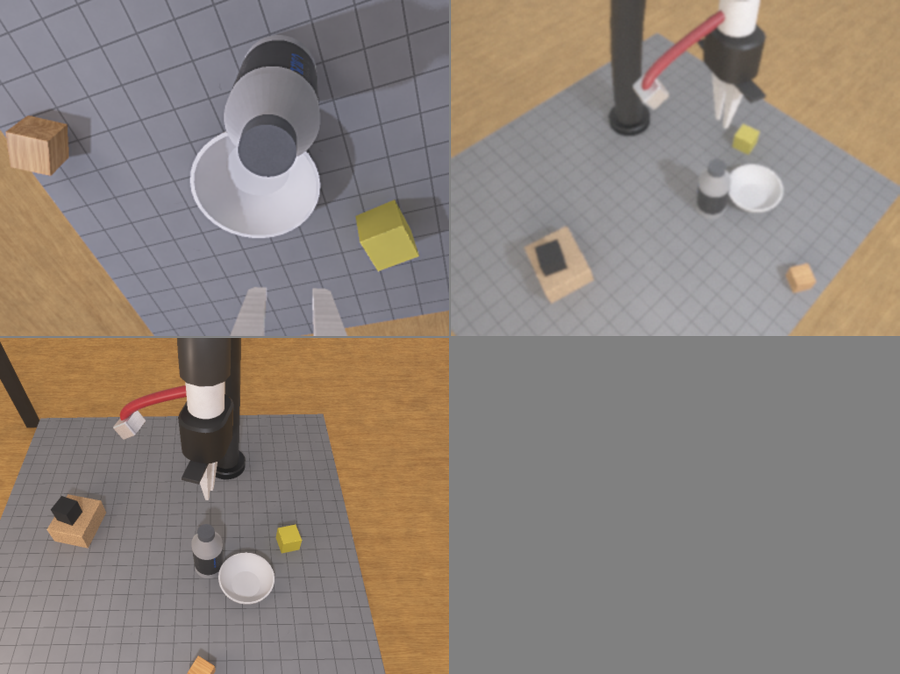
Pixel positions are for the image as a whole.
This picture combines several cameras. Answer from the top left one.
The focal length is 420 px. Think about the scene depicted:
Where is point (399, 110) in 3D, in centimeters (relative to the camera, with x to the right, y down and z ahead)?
(13.7, -4.5, 31.9)

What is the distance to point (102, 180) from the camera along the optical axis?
0.398 m

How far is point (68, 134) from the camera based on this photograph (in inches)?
14.92

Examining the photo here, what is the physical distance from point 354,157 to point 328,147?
0.024m

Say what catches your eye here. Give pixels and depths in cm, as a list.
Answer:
- cube (386, 236): 33.4 cm
- bottle (273, 105): 22.2 cm
- bowl (252, 194): 37.5 cm

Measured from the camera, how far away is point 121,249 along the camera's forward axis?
439 mm

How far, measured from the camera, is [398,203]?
1.182ft

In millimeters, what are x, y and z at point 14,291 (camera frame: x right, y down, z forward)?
(-702, 418, 1486)

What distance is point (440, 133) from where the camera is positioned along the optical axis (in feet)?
1.057

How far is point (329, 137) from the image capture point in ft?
1.116

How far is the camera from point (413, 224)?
1.210 ft

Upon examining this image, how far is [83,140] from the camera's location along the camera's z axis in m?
0.379

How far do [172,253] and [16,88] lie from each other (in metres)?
0.200
